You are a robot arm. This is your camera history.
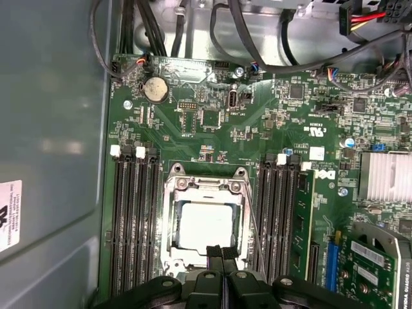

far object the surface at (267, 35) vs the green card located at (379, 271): the surface at (267, 35)
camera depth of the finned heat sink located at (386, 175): 21.7 centimetres
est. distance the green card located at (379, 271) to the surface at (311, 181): 7.3 centimetres
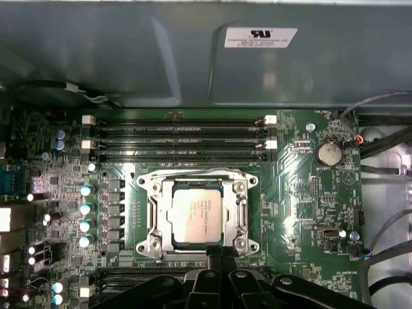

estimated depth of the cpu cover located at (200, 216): 20.7 centimetres
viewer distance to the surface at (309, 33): 11.0 centimetres
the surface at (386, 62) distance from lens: 13.9 centimetres
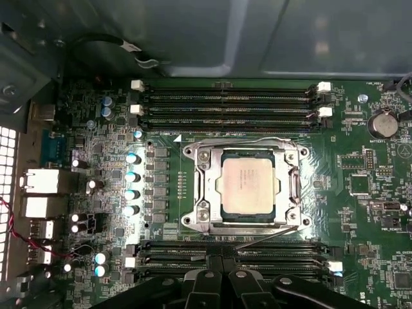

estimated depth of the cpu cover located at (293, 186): 19.9 centimetres
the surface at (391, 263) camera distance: 19.7 centimetres
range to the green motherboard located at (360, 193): 20.4 centimetres
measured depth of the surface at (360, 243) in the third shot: 19.9 centimetres
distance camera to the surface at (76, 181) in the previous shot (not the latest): 21.5 centimetres
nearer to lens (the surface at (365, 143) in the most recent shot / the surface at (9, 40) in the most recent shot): the surface at (9, 40) in the most recent shot
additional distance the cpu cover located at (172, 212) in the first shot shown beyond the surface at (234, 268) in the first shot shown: 9.2 centimetres
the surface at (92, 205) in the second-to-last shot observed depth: 21.2 centimetres
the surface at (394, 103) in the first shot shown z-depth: 22.7 centimetres
